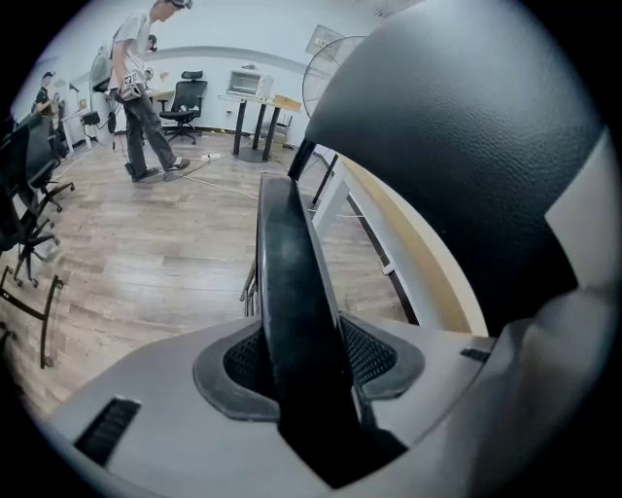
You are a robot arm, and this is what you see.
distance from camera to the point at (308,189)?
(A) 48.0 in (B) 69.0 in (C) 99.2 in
B
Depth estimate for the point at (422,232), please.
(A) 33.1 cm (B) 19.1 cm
B
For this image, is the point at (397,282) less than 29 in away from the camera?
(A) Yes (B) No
B
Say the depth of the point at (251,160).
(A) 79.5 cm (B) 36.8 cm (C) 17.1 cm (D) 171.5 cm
D
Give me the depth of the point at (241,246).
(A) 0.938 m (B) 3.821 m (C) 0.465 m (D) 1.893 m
A
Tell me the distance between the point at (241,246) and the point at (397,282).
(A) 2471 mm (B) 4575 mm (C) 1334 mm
C
